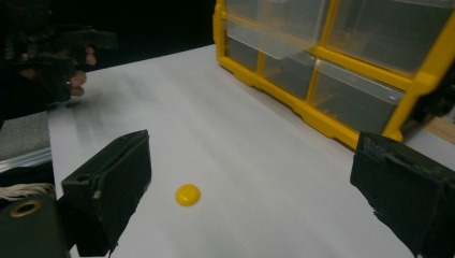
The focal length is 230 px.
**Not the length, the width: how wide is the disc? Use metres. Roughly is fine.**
0.03

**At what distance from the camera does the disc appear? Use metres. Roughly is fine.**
0.27

